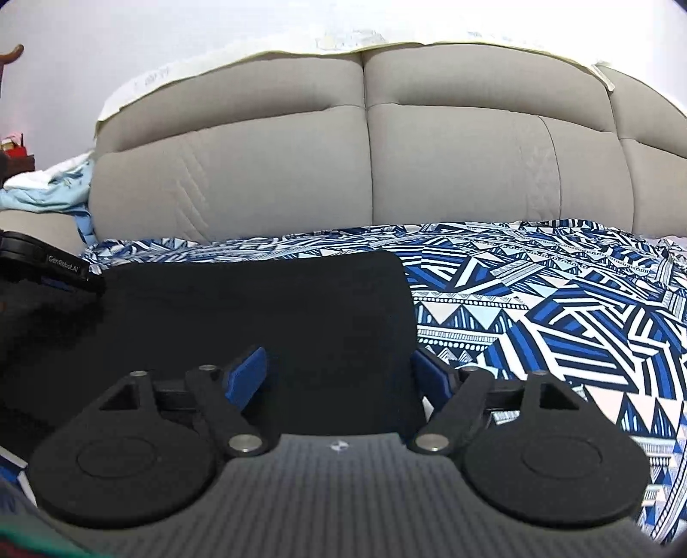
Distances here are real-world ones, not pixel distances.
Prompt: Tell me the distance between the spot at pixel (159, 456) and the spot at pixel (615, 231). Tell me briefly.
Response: My estimate is 654mm.

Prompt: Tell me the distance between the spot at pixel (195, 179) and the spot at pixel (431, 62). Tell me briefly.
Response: My estimate is 518mm.

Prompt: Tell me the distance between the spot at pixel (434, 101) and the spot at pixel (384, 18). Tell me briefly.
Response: My estimate is 241mm.

